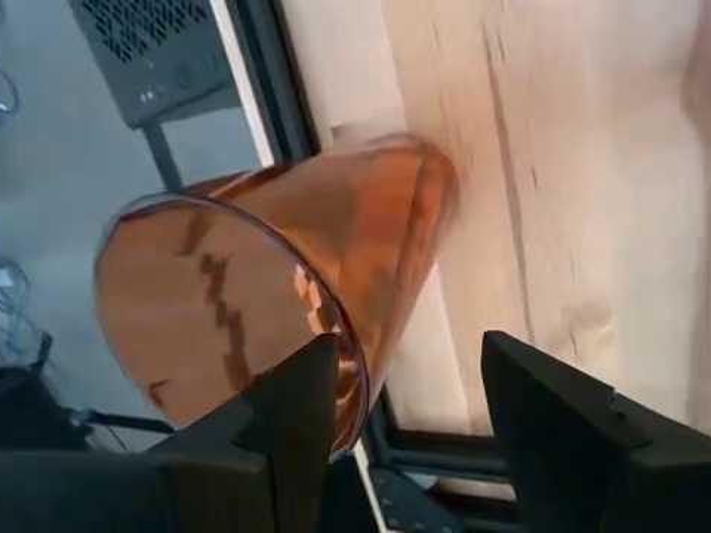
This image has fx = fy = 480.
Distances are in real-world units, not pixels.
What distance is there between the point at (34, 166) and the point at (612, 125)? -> Roughly 1936 millimetres.
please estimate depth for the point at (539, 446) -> Estimated at 76 millimetres.
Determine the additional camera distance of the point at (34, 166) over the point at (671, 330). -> That's about 1451 millimetres.
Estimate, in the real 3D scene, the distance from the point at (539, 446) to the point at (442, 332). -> 215 millimetres
